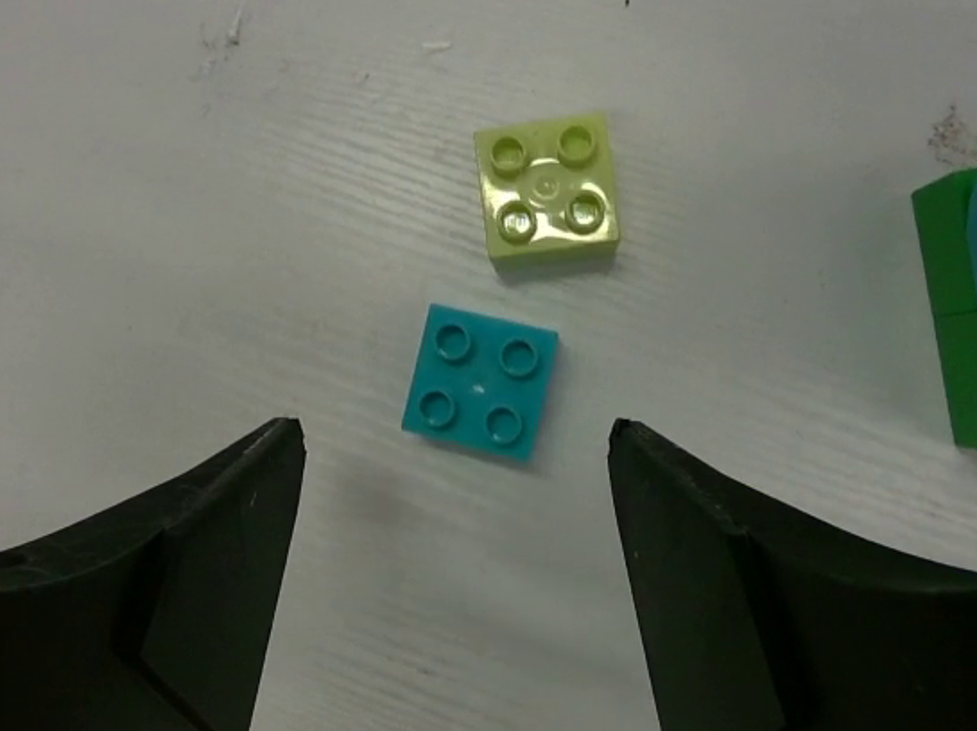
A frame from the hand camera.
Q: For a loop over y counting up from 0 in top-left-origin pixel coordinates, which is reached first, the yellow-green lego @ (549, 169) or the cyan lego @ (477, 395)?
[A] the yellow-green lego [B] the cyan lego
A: A
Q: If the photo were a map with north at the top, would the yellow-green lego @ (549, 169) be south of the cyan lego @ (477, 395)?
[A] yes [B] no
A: B
